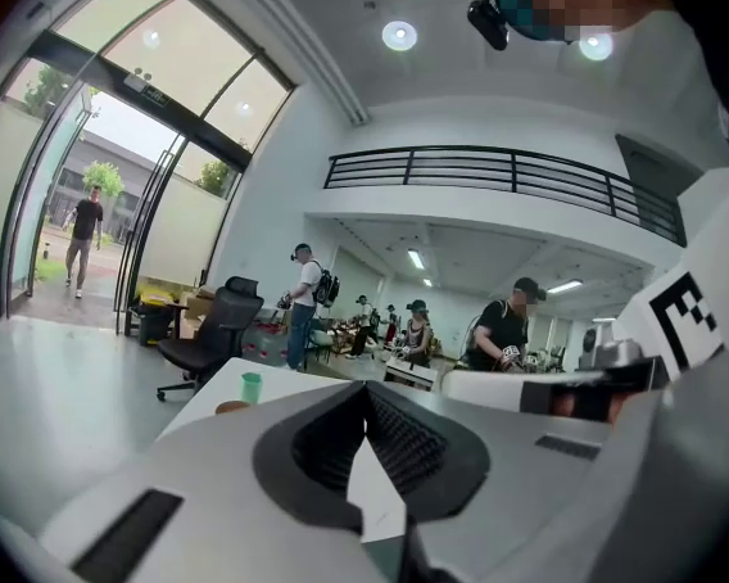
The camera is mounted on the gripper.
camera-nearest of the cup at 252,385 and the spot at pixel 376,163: the cup at 252,385
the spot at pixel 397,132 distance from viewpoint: 2.83 m
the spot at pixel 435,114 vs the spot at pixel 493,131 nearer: the spot at pixel 493,131
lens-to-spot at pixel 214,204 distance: 2.11 m
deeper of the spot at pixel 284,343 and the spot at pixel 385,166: the spot at pixel 385,166
